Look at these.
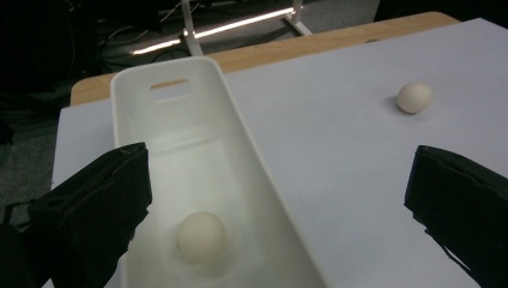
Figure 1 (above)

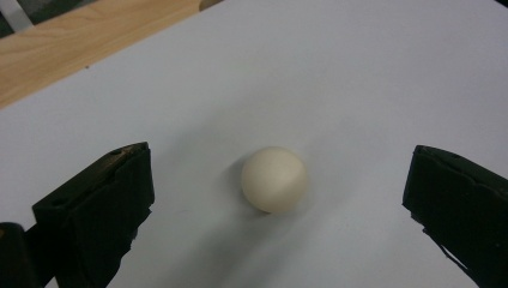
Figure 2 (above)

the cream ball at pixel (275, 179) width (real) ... 4.1 cm
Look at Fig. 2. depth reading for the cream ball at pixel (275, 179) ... 14.6 cm
